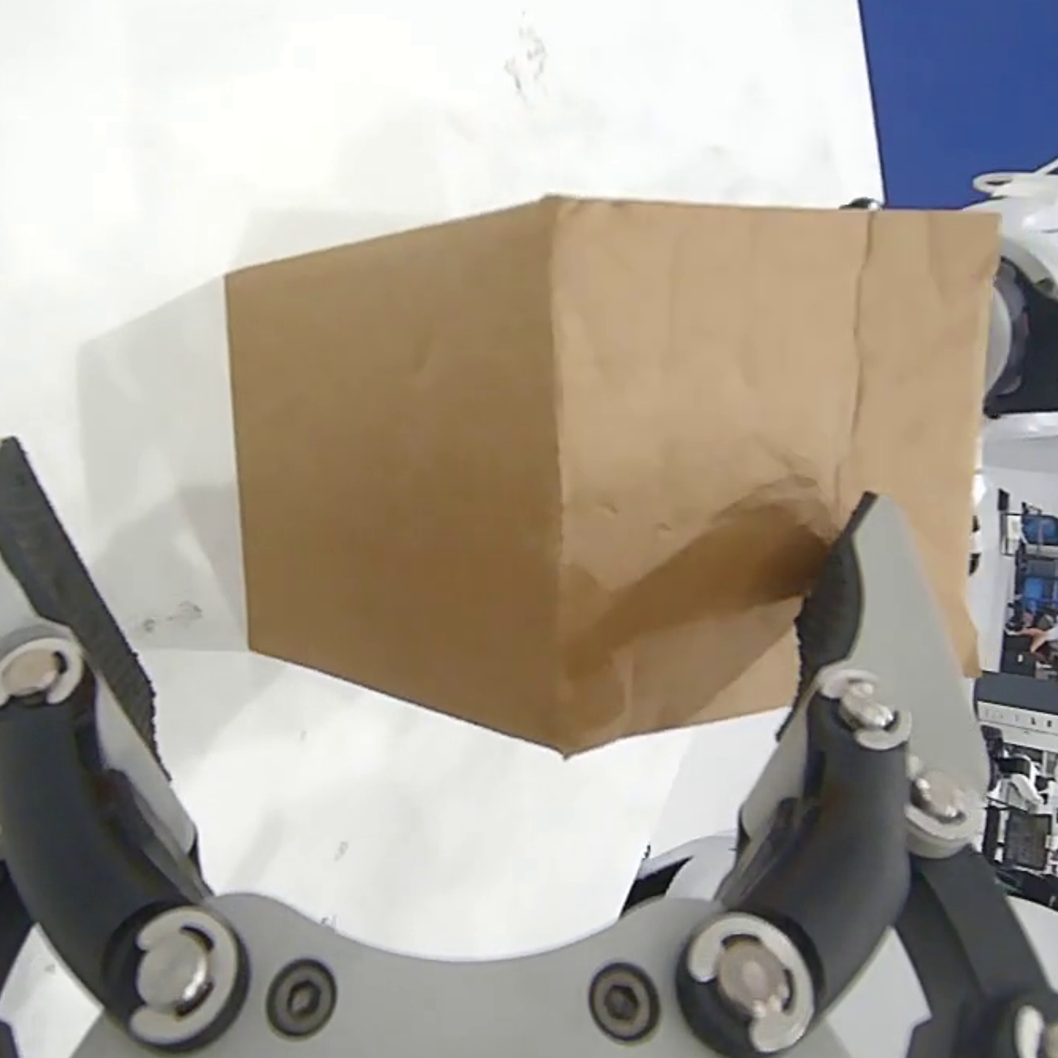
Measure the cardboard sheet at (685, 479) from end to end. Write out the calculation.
Actual size: about 14.3 cm
Edge pixels: (238, 464), (969, 490)
Size in pixels = sqrt((969 - 238)^2 + (490 - 464)^2) = 731 px
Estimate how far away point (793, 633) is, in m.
0.129
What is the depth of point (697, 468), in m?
0.114
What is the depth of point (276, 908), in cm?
6.5
